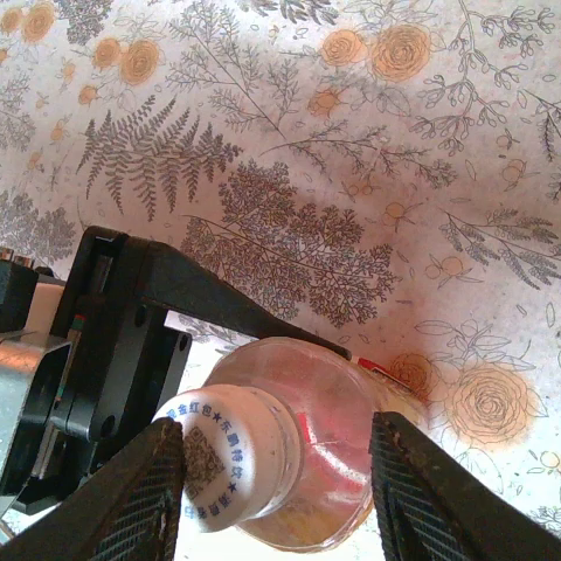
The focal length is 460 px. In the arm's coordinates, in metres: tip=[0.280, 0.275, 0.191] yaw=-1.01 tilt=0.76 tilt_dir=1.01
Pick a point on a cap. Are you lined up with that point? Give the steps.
Cap: pixel (228, 457)
Spot straight below the gripper: (295, 432)
Error right in the image ~ -0.010 m
Error up in the image ~ -0.004 m
Image right, in the arm's axes = (cos(yaw), sin(yaw)) = (cos(-1.01), sin(-1.01)) = (0.532, -0.847)
Image up, in the arm's axes = (-sin(yaw), cos(yaw)) = (0.847, 0.532)
Move = error right * image right + error up * image up = -0.010 * (0.532, -0.847) + (-0.004) * (0.847, 0.532) = (-0.009, 0.006) m
Goal = tip + move = (0.280, 0.275) + (-0.009, 0.006) = (0.271, 0.281) m
Length of the move = sqrt((-0.009)**2 + 0.006**2) = 0.011 m
Lined up (within 0.02 m)? 0.011 < 0.02, so yes
